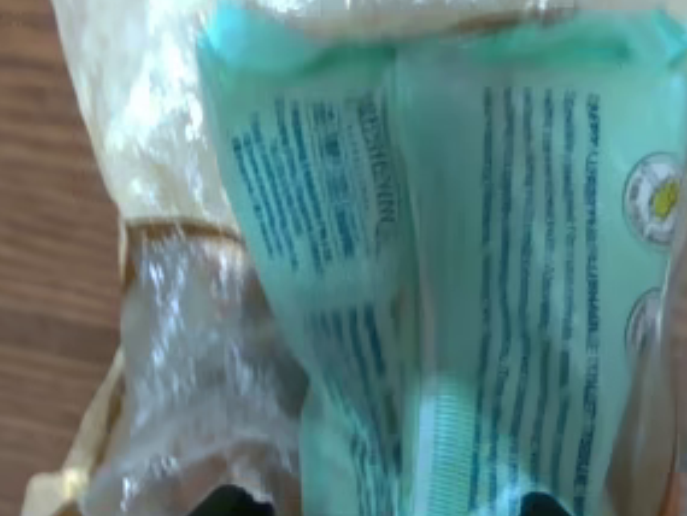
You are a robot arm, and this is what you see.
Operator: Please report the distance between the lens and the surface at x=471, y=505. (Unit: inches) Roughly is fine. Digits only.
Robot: 4
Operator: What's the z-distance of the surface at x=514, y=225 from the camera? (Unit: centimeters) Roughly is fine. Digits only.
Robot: 9
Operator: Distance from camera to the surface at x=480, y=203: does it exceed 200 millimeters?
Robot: No.
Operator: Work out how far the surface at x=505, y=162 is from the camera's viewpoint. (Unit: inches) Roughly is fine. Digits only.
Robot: 4
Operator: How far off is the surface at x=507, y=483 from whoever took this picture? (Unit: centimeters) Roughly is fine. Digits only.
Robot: 9
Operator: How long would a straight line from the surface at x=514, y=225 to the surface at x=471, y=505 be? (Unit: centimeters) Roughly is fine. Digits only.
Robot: 3
